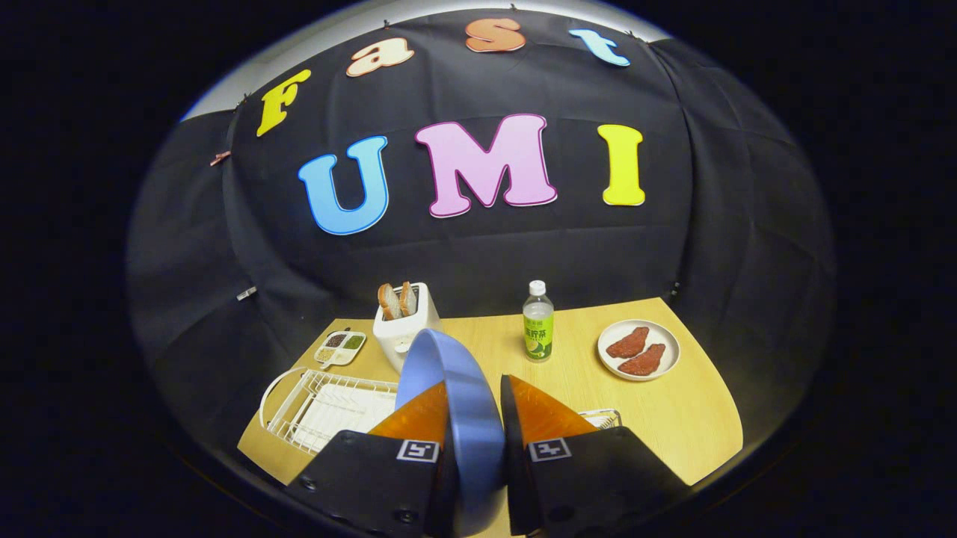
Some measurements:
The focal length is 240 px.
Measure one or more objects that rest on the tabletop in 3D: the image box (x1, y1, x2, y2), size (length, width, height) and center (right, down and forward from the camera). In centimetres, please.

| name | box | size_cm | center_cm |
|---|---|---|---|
| green labeled plastic bottle | [523, 280, 554, 362] | [5.7, 3.6, 21.3] | [11.9, 13.7, 46.3] |

